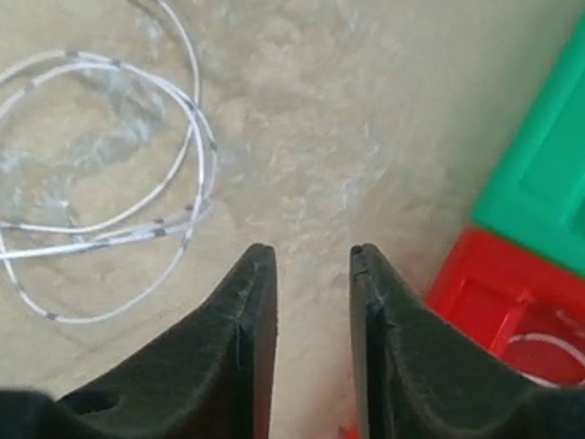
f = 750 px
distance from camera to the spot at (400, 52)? About 25.0 centimetres
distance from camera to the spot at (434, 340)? About 9.5 centimetres
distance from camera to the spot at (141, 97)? About 22.6 centimetres
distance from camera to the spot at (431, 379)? About 8.1 centimetres
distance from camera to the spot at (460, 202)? About 26.6 centimetres
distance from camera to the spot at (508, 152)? About 23.7 centimetres
